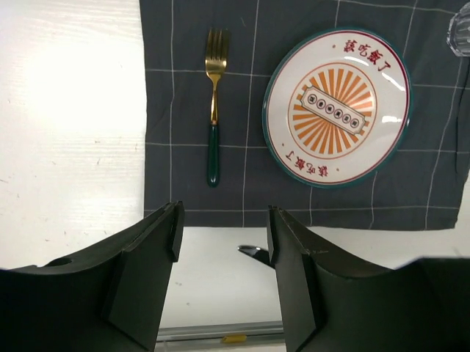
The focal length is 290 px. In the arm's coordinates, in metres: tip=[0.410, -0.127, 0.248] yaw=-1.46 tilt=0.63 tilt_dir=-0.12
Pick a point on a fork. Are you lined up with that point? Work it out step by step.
Fork: pixel (213, 109)
Going straight down, the gripper lands at: (201, 142)
Error right in the image ≈ 0.015 m
Error up in the image ≈ 0.042 m
Image right, in the arm's axes = (cos(yaw), sin(yaw)) = (cos(-1.46), sin(-1.46)) = (0.111, -0.994)
Image up, in the arm's axes = (-sin(yaw), cos(yaw)) = (0.994, 0.111)
Move = error right × image right + error up × image up = 0.015 × (0.111, -0.994) + 0.042 × (0.994, 0.111) = (0.043, -0.010) m
New position = tip + move = (0.410, -0.127) + (0.043, -0.010) = (0.453, -0.137) m
Length of the move = √(0.043² + (-0.010)²) = 0.044 m
Lined up (within 0.02 m)? 0.044 ≥ 0.02, so no
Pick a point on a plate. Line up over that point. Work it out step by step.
Plate: pixel (336, 106)
Going straight down, the gripper lands at: (201, 142)
Error right in the image ≈ 0.176 m
Error up in the image ≈ 0.046 m
Image right, in the arm's axes = (cos(yaw), sin(yaw)) = (cos(-1.46), sin(-1.46)) = (0.111, -0.994)
Image up, in the arm's axes = (-sin(yaw), cos(yaw)) = (0.994, 0.111)
Move = error right × image right + error up × image up = 0.176 × (0.111, -0.994) + 0.046 × (0.994, 0.111) = (0.065, -0.170) m
New position = tip + move = (0.410, -0.127) + (0.065, -0.170) = (0.475, -0.297) m
Length of the move = √(0.065² + (-0.170)²) = 0.182 m
Lined up to begin with (within 0.02 m)? 0.182 ≥ 0.02, so no
